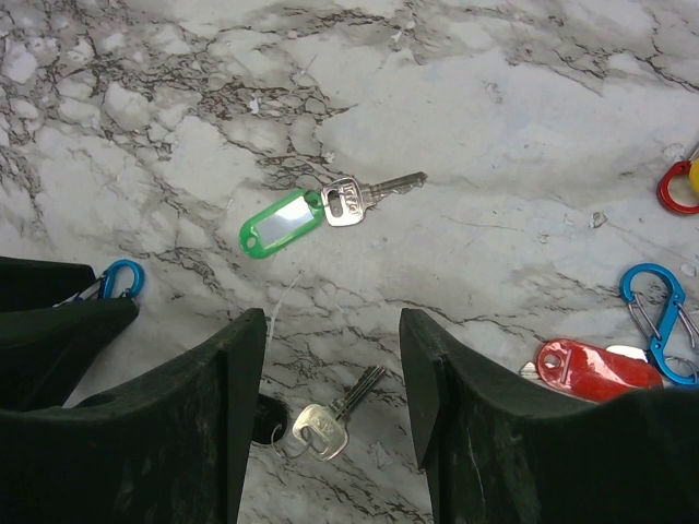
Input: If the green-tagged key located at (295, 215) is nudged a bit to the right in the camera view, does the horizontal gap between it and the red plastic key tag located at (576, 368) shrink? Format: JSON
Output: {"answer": "yes"}
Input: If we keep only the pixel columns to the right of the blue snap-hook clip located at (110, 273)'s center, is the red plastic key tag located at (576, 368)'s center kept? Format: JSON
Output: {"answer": "yes"}
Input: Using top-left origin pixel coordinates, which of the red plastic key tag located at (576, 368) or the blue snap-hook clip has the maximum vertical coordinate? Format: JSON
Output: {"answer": "the red plastic key tag"}
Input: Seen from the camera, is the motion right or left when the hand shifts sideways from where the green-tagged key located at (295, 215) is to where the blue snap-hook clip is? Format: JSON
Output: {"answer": "left"}
